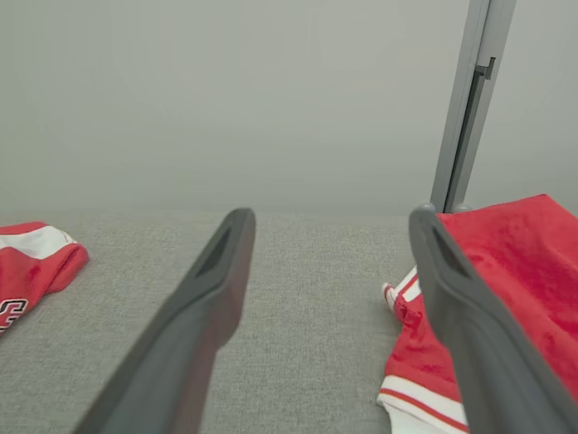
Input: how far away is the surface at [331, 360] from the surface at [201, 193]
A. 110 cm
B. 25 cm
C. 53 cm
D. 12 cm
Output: C
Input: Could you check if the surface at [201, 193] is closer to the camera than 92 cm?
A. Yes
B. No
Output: A
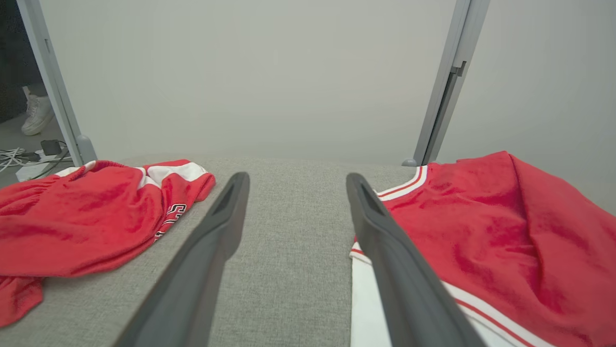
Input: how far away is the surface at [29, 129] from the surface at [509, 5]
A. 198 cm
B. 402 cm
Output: A
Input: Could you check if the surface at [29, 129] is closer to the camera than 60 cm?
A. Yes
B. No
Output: B
